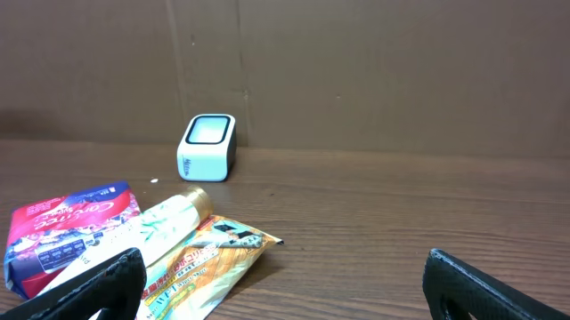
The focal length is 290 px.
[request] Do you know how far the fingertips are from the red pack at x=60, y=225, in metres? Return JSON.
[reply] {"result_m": 0.333}
